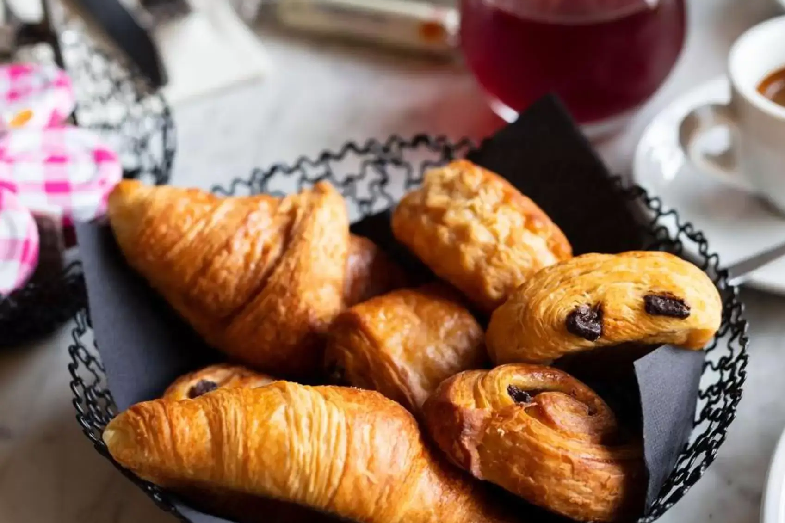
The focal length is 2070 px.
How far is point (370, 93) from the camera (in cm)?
80.2
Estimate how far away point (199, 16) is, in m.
0.846
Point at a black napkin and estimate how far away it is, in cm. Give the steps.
Position in the image: (616, 376)
Edges: (117, 403), (699, 353)
Apparent size = √((699 - 117)² + (403 - 353)²) = 584 px
Actual size ≈ 17.4 cm
Distance = focal length × actual size / apparent size = 2070 × 17.4 / 584 = 61.7 cm
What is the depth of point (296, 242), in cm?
61.8
